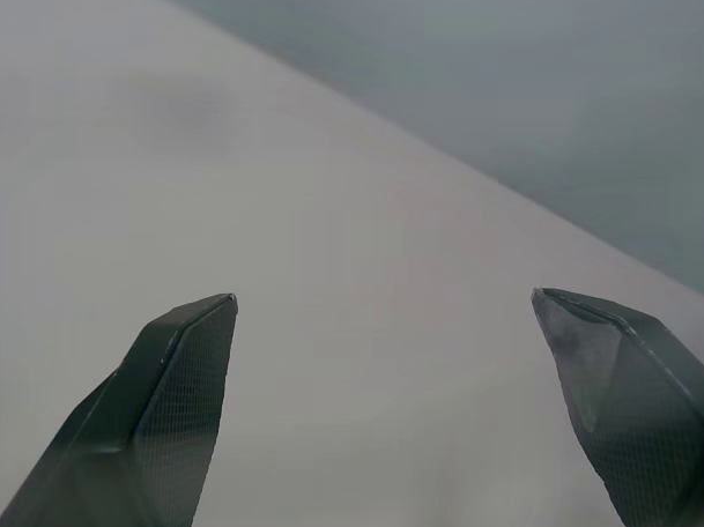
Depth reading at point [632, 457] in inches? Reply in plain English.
Seen from the camera, point [632, 457] lies at a depth of 2.7 in.
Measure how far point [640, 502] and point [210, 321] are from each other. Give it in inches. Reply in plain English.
The distance separating point [640, 502] and point [210, 321] is roughly 3.0 in.
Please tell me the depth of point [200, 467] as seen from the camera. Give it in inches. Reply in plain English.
From the viewpoint of this photo, point [200, 467] is 3.0 in away.
